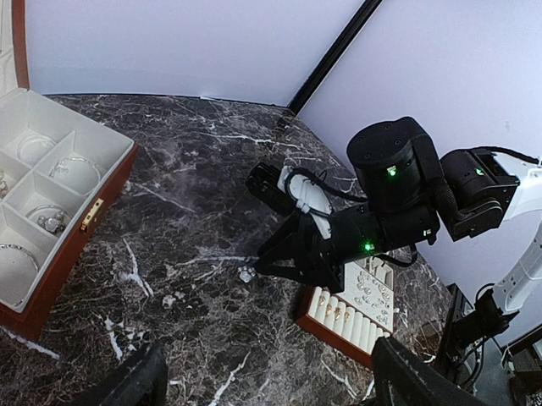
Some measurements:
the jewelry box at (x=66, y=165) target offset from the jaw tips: left: 0.241 metres / up: 0.011 metres / forward: 0.221 metres
